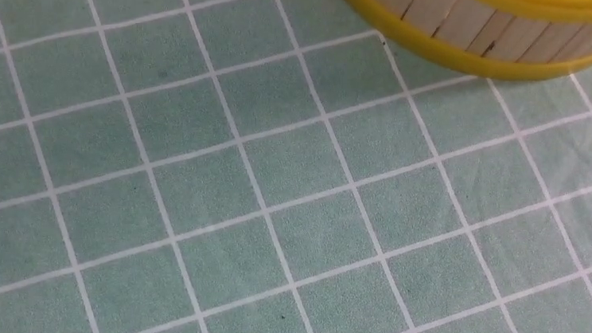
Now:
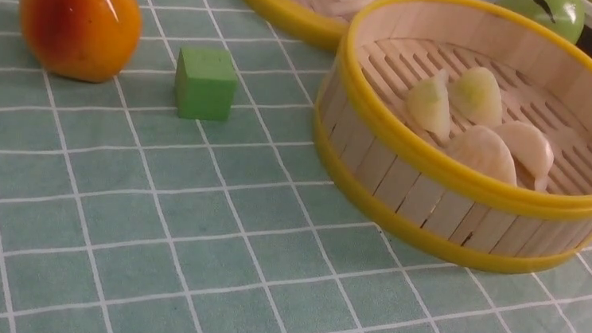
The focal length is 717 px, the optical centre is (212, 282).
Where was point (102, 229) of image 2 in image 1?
[41, 91]
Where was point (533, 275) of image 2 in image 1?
[572, 77]
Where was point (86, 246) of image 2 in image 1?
[24, 118]
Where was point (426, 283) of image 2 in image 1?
[437, 108]
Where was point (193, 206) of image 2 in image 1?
[150, 43]
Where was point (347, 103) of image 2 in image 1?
out of view
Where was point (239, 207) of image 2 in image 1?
[206, 34]
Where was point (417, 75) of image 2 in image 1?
out of view
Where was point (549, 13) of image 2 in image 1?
out of view
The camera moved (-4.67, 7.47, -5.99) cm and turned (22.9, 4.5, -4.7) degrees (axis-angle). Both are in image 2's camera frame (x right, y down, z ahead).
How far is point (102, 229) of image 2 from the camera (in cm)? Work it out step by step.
In image 1: (41, 91)
Lens distortion: small
Corrected for the turn = (41, 91) rotated by (-22.9, -4.5, 4.7) degrees = (-10, 366)
Parallax in y = 366 - 229 = 137 px
Pixels from centre = 366 - 282 = 84 px
Depth = (focal length * move down - pixels from centre * move ahead) / parallax = (717 * 7.47 - 84 * (-5.99)) / 137 = (5355.99 - (-503.16)) / 137 = 5859.15 / 137 = 42.8 cm
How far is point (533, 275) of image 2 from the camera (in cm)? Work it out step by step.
In image 1: (572, 77)
Lens distortion: small
Corrected for the turn = (572, 77) rotated by (-22.9, -4.5, 4.7) degrees = (499, 397)
Parallax in y = 397 - 275 = 122 px
Pixels from centre = 397 - 282 = 115 px
Depth = (focal length * move down - pixels from centre * move ahead) / parallax = (717 * 7.47 - 115 * (-5.99)) / 122 = (5355.99 - (-688.85)) / 122 = 6044.84 / 122 = 49.5 cm
